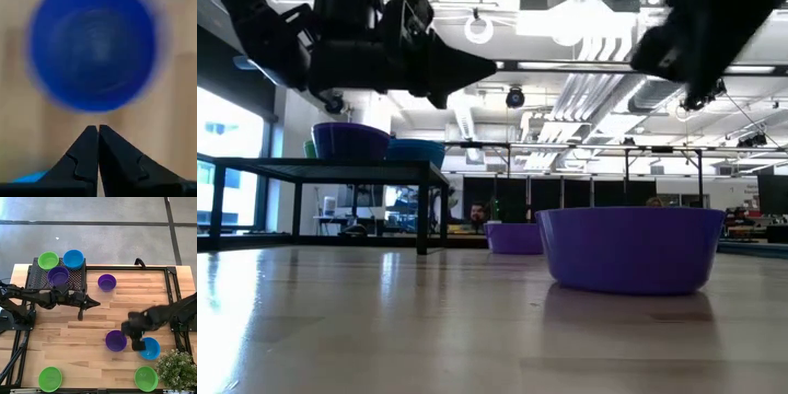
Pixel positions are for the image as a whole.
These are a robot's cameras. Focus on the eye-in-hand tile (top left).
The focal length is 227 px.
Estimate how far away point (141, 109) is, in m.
0.234
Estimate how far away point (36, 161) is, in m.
0.250
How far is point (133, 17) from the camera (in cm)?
21.9
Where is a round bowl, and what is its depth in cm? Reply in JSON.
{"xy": [93, 42], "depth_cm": 23.2}
